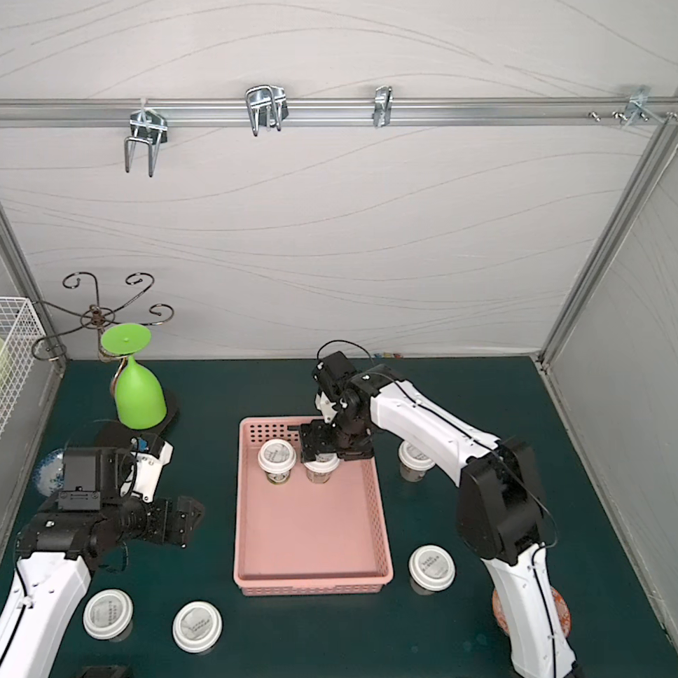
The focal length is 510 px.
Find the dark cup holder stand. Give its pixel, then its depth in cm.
(96, 316), 85.1 cm
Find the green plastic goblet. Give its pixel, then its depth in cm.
(139, 400), 85.4 cm
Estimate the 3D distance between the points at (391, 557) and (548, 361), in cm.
73.3
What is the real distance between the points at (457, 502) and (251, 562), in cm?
44.4
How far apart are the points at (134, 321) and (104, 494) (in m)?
0.324
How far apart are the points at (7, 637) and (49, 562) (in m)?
0.078
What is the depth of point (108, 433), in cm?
107.5
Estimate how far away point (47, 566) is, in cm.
51.3
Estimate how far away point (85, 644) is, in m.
0.773
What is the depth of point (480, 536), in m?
0.595
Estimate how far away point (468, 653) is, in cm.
82.1
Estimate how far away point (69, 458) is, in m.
0.611
